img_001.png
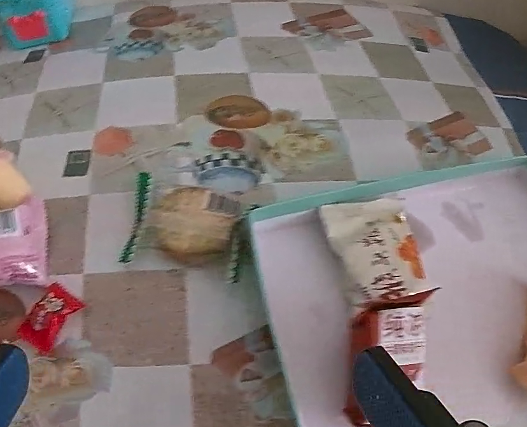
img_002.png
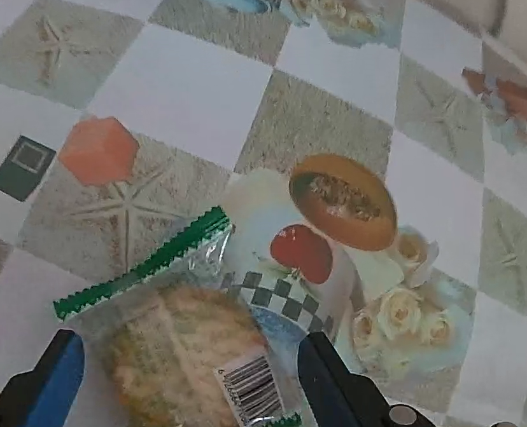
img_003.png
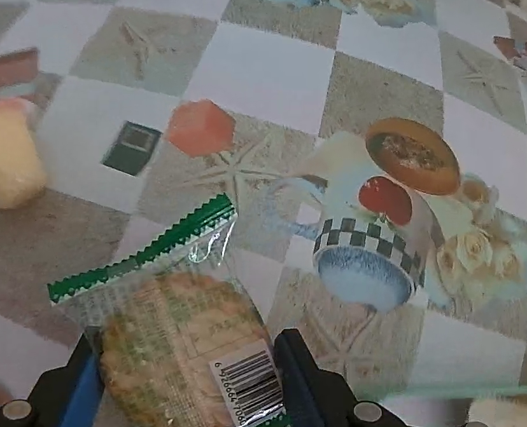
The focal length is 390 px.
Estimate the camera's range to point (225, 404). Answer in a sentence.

The distance from the camera to point (225, 404) is 3.7 in.

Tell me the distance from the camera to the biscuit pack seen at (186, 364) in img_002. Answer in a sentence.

The biscuit pack seen at (186, 364) in img_002 is at a depth of 3.9 in.

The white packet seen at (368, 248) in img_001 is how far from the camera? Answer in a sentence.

From where the picture was taken, the white packet seen at (368, 248) in img_001 is about 9.4 in away.

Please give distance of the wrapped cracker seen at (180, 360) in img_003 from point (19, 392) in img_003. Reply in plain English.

Straight-line distance, the wrapped cracker seen at (180, 360) in img_003 to point (19, 392) in img_003: 3.4 in.

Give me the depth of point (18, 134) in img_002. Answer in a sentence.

Seen from the camera, point (18, 134) in img_002 lies at a depth of 5.3 in.

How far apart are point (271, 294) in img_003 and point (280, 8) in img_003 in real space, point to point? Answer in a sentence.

Measured in 3D, the distance from point (271, 294) in img_003 to point (280, 8) in img_003 is 6.4 in.

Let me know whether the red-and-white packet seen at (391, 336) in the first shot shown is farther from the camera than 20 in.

no

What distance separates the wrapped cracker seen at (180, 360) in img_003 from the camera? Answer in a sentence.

From the lens, the wrapped cracker seen at (180, 360) in img_003 is about 3.8 in away.

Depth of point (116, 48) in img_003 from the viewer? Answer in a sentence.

The distance from the camera to point (116, 48) in img_003 is 7.4 in.

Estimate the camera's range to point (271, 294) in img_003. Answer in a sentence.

In camera coordinates, point (271, 294) in img_003 has a depth of 5.9 in.

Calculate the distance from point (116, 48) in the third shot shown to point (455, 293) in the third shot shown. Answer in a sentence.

distance from point (116, 48) in the third shot shown to point (455, 293) in the third shot shown is roughly 8.2 in

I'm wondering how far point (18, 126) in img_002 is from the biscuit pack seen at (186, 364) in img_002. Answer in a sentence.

The actual distance between the biscuit pack seen at (186, 364) in img_002 and point (18, 126) in img_002 is close to 4.6 in.

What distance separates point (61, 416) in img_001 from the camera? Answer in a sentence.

The image puts point (61, 416) in img_001 at a depth of 7.1 in.

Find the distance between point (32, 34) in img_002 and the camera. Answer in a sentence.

From the lens, point (32, 34) in img_002 is about 5.9 in away.

